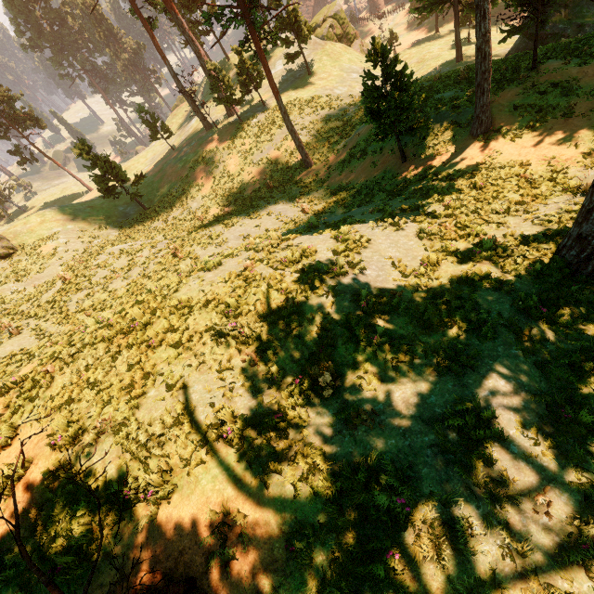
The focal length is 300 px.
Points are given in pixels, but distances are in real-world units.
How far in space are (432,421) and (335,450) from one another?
169 centimetres

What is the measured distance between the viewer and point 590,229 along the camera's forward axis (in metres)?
6.41

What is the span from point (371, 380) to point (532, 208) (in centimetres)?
890

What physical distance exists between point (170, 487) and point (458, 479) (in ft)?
15.2

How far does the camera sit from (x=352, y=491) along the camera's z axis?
14.3 ft

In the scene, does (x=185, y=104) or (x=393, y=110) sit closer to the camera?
(x=393, y=110)

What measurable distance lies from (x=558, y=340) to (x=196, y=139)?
139 feet

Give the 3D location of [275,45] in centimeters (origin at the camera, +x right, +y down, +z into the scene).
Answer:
(-168, -1935, 2281)

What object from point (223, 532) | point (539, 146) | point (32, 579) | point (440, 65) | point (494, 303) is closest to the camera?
point (223, 532)

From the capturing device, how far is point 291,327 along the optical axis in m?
7.10

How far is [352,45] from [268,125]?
23895 mm

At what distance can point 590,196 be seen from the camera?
20.0 ft

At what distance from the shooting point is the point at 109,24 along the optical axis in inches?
2618

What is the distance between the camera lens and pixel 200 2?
1590 inches

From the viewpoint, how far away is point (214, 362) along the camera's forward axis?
270 inches

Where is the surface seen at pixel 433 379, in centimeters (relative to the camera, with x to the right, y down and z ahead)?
(265, 159, 575)

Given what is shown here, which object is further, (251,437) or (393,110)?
(393,110)

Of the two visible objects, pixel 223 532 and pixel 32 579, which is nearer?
pixel 223 532

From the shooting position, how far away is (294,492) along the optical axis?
4586 millimetres

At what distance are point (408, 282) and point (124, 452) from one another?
754cm

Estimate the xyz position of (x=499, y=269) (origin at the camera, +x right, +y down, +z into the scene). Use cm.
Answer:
(536, -72, 785)

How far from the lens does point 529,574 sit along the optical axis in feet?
12.2

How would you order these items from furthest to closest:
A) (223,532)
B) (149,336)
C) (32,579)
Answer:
(149,336) → (32,579) → (223,532)
